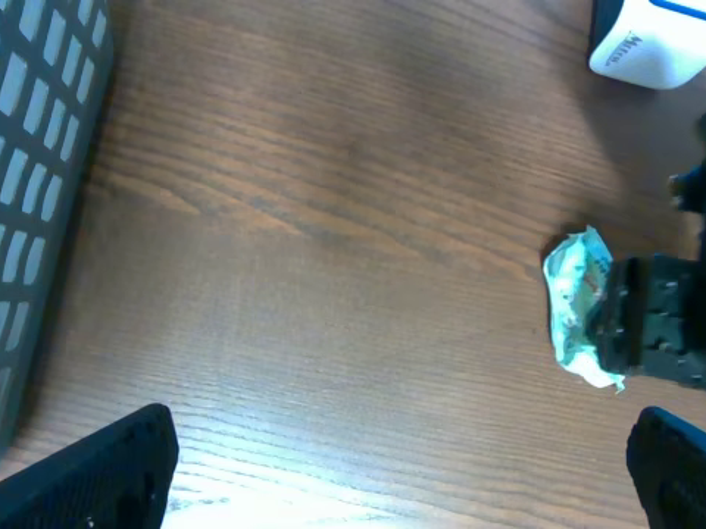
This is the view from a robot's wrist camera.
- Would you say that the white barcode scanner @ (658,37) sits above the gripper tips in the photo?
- Yes.
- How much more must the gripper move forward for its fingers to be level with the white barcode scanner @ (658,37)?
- About 326 mm.
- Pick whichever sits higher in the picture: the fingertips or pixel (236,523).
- In the picture, the fingertips appear higher than pixel (236,523).
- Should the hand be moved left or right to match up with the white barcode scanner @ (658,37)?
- That's right.
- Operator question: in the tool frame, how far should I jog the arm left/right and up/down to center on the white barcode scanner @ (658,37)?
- Move the gripper 195 mm right and 70 mm up.
